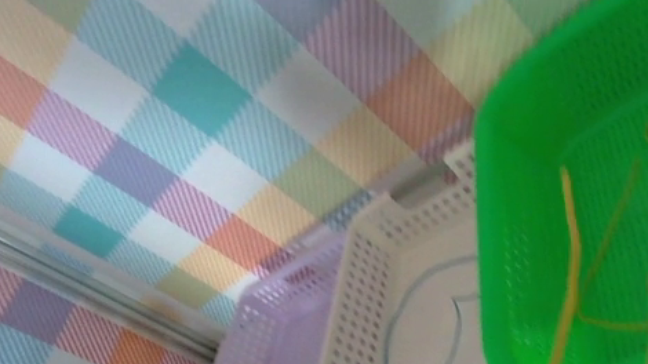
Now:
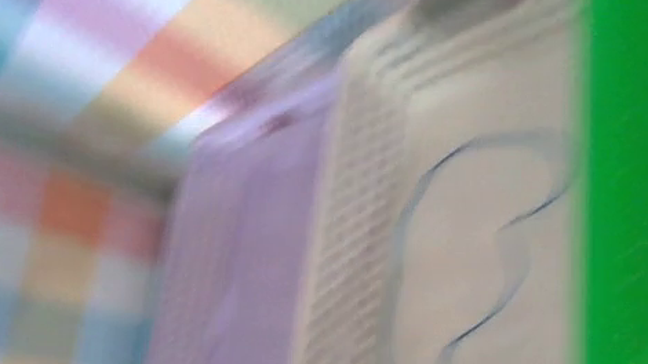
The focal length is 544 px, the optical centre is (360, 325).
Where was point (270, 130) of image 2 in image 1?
[296, 283]
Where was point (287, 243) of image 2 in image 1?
[308, 360]
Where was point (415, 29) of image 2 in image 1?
[394, 201]
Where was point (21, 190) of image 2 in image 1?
[100, 343]
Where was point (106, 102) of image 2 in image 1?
[178, 274]
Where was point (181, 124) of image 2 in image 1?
[230, 290]
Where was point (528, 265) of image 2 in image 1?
[475, 329]
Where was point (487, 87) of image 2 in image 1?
[443, 235]
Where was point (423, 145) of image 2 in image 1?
[405, 276]
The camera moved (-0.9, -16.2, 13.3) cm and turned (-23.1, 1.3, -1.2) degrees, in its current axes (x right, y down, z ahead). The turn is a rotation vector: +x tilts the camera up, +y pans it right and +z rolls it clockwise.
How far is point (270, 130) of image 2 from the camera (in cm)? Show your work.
Match in image 1: (296, 283)
Lens distortion: small
With the camera's turn undone = (296, 283) rotated by (23.1, -1.3, 1.2) degrees = (278, 39)
Parallax in y = 39 − 130 = -91 px
Pixels from centre = 39 − 325 = -286 px
Depth = (focal length × move down − pixels from centre × move ahead) / parallax = (544 × (-16.2) − (-286) × 13.3) / (-91) = (-8812.8 − (-3803.8)) / (-91) = -5009 / (-91) = 55.0 cm
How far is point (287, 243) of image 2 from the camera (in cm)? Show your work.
Match in image 1: (308, 360)
Lens distortion: small
With the camera's turn undone = (308, 360) rotated by (23.1, -1.3, 1.2) degrees = (294, 132)
Parallax in y = 132 − 243 = -111 px
Pixels from centre = 132 − 325 = -193 px
Depth = (focal length × move down − pixels from centre × move ahead) / parallax = (544 × (-16.2) − (-193) × 13.3) / (-111) = (-8812.8 − (-2566.9)) / (-111) = -6245.9 / (-111) = 56.3 cm
